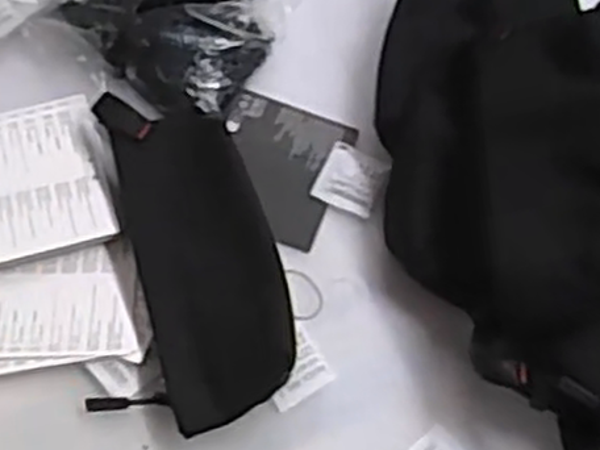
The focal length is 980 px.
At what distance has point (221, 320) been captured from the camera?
570mm

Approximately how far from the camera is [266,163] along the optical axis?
25.67 inches

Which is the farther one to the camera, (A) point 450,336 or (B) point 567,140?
(A) point 450,336

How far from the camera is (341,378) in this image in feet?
1.927

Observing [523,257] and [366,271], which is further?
[366,271]

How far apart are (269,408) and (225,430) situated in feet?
0.090

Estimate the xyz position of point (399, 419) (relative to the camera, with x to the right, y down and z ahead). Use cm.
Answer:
(5.9, 11.4, 57.9)

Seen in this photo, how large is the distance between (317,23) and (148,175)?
717mm

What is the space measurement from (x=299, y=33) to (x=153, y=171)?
0.695 metres

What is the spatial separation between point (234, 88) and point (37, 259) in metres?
0.170

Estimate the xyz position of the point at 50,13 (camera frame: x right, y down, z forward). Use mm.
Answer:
(-166, -141, 656)

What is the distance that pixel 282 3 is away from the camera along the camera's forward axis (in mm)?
684

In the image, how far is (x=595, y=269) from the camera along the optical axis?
516 mm

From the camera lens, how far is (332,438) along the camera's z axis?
0.569 metres

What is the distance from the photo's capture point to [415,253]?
61.9cm

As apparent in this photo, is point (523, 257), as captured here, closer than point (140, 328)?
Yes

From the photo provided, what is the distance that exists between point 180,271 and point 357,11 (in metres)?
0.751

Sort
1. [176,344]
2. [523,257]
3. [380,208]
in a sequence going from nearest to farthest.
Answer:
[523,257] → [176,344] → [380,208]

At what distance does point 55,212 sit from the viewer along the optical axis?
60.9 centimetres

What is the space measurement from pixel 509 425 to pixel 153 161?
0.269m

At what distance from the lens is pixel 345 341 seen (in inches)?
23.61

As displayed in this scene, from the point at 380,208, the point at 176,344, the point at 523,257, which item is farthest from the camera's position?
the point at 380,208

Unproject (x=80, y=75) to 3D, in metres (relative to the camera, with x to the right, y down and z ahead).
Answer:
(-0.146, -0.100, 0.657)
